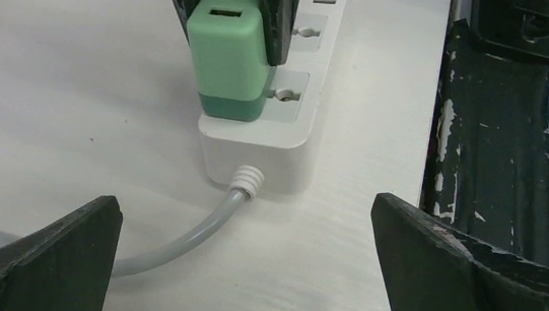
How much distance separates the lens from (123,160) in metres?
0.224

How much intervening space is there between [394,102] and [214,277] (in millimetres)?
148

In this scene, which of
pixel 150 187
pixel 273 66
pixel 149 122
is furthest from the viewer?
pixel 149 122

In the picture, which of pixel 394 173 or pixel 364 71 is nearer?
pixel 394 173

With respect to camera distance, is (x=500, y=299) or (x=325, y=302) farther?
(x=325, y=302)

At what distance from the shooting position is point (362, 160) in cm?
23.9

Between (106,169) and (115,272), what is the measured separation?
0.061 m

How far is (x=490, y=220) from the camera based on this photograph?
8.83 inches

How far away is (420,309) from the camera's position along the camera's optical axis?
0.363ft

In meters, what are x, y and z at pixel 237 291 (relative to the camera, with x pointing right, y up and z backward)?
(-0.016, -0.059, -0.193)

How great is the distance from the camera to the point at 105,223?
0.129 meters

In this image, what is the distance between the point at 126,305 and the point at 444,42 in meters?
0.256

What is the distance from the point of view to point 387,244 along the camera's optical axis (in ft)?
0.448

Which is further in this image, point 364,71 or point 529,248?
point 364,71

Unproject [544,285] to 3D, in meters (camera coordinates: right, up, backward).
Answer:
(0.046, -0.022, -0.078)

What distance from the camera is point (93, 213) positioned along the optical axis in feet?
0.395

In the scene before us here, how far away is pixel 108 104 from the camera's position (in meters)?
0.243

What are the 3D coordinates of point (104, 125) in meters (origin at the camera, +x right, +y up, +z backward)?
(-0.093, 0.016, -0.235)

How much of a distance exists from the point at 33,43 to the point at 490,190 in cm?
27.9

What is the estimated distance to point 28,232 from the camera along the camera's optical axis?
19.7cm

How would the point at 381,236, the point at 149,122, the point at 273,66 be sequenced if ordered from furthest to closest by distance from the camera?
the point at 149,122, the point at 273,66, the point at 381,236

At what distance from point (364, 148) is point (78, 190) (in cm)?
15.1

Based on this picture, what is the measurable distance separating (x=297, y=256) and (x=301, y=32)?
0.381ft
